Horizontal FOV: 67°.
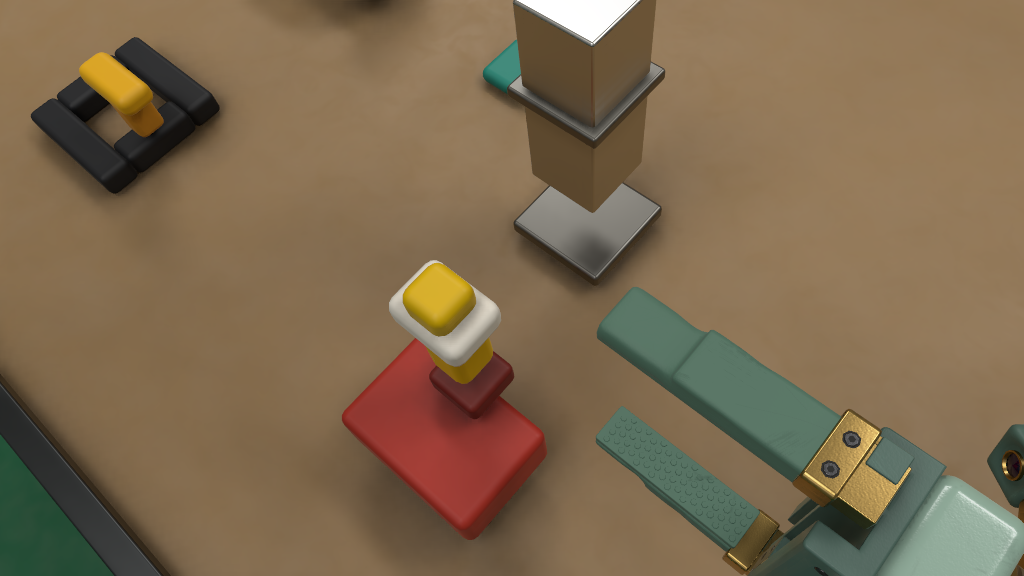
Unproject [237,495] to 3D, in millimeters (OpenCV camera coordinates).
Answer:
(-172, 130, 483)

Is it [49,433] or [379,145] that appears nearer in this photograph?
[49,433]

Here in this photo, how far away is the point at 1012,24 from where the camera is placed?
60.1 cm

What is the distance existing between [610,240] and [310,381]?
222 mm

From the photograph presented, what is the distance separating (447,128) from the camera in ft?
1.983

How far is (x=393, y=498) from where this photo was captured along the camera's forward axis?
0.473 meters

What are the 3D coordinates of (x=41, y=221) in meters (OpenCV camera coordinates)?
(-0.365, -0.052, 0.599)

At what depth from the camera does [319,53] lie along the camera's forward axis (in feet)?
2.150

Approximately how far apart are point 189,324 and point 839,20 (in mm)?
551

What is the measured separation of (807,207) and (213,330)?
42.5 centimetres

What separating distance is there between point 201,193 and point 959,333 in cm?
54.4

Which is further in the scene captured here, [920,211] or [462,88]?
[462,88]

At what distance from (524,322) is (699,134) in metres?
0.200

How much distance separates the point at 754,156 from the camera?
0.566 m

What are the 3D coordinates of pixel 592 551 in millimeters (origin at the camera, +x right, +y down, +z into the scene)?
(47, 153, 448)

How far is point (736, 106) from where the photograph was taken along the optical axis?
58.8 centimetres

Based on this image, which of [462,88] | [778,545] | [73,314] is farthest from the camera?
[462,88]

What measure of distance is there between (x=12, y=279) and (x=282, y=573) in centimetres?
31.7

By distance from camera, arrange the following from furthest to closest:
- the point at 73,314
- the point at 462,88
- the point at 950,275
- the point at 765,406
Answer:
the point at 462,88, the point at 73,314, the point at 950,275, the point at 765,406

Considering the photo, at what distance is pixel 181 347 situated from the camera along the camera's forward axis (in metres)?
0.536

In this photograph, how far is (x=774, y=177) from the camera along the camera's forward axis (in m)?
0.556

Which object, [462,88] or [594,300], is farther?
[462,88]

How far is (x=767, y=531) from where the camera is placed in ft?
1.080
